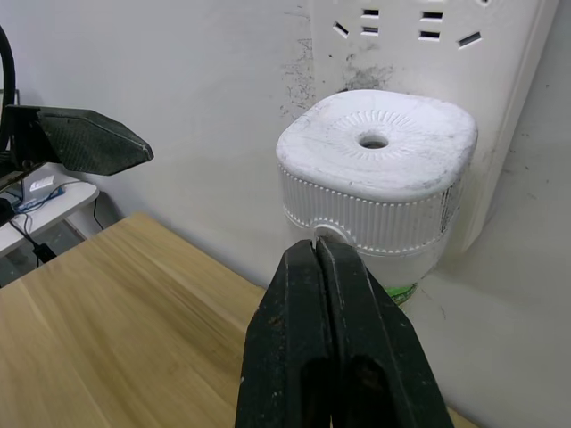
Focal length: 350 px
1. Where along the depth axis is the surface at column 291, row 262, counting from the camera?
The distance from the camera to the surface at column 291, row 262 comes out to 3.3 inches.
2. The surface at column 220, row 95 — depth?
Looking through the camera, the surface at column 220, row 95 is about 10.7 inches away.
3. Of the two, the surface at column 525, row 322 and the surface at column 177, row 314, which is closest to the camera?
Comparing how far the surface at column 525, row 322 and the surface at column 177, row 314 are from the camera, the nearer is the surface at column 525, row 322.
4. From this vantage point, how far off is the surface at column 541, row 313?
The surface at column 541, row 313 has a depth from the camera of 7.1 inches.
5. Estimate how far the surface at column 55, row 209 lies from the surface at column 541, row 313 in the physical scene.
The direct distance between the surface at column 541, row 313 and the surface at column 55, row 209 works out to 32.9 inches.
